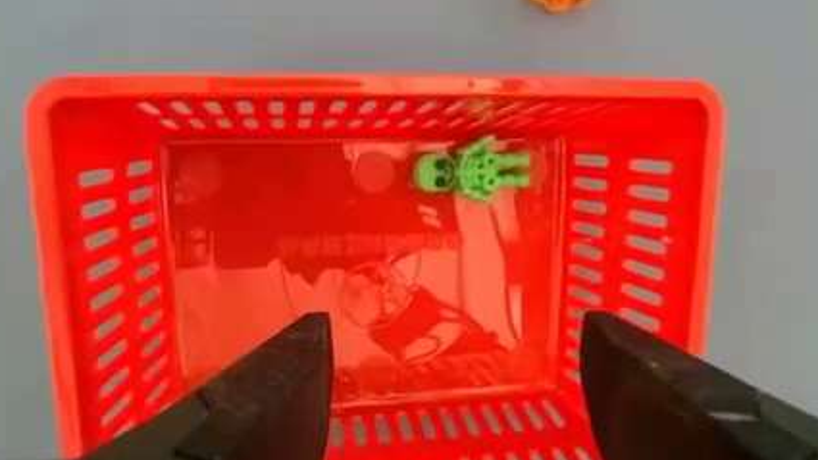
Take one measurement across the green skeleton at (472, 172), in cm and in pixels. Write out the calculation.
Actual span ≈ 3.4 cm
Opposite edges: (421, 188), (528, 156)
Apparent span = √((528 - 421)² + (188 - 156)²) = 112 px
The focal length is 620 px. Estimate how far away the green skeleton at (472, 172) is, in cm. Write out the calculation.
Depth = focal length · actual span / apparent span = 620 · 3.4 / 112 = 18.8 cm
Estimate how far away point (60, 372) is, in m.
0.13
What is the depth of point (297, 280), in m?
0.19
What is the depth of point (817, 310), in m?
0.23
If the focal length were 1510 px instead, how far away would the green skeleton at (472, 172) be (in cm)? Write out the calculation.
Depth = focal length · actual span / apparent span = 1510 · 3.4 / 112 = 45.8 cm
